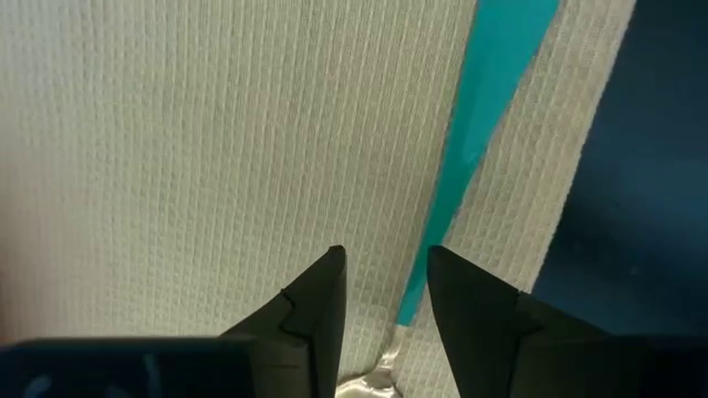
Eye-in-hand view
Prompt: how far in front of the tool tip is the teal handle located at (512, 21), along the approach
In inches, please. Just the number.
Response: 0.4

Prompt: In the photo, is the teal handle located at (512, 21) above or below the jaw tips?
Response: above

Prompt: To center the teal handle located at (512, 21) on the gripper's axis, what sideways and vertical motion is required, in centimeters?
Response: 3.2 to the right, 6.9 up

